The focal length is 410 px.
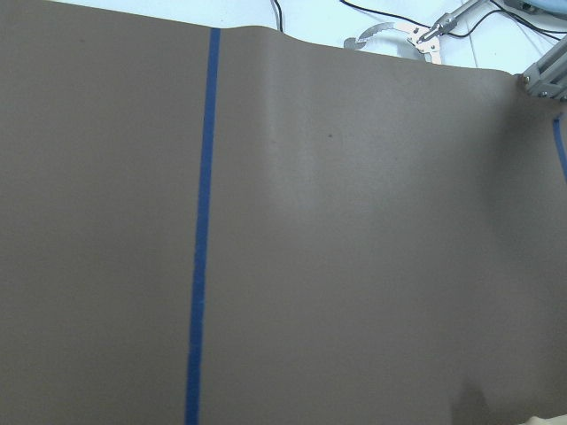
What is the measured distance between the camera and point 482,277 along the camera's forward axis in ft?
1.272

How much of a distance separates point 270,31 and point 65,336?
352mm

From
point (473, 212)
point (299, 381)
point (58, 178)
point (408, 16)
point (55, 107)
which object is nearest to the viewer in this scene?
point (299, 381)

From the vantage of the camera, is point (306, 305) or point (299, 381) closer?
point (299, 381)

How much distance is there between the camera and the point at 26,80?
36.7 centimetres

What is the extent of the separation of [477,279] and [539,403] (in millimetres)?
114

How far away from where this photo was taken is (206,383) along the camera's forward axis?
30.6 centimetres

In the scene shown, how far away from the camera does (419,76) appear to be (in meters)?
0.467

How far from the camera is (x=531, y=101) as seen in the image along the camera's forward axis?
1.600 feet

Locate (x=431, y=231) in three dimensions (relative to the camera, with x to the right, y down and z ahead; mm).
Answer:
(141, 16, 395)

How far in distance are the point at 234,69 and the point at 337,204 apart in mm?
174

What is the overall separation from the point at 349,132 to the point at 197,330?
241mm

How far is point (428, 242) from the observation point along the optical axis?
39.0 cm

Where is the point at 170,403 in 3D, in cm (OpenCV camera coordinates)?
(-8.2, 13.6, 29.7)

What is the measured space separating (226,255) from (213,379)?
0.317ft

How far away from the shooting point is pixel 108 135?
36.4 centimetres

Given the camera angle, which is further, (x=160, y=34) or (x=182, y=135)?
(x=160, y=34)

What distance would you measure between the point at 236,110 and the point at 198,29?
10.4cm

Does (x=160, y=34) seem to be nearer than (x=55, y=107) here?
No

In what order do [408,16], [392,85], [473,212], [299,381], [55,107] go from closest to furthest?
1. [299,381]
2. [55,107]
3. [473,212]
4. [392,85]
5. [408,16]

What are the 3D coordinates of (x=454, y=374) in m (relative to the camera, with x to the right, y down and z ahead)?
(0.143, 0.135, 0.347)

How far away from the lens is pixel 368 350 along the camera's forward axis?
0.340 m

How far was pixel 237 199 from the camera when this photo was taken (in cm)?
36.6
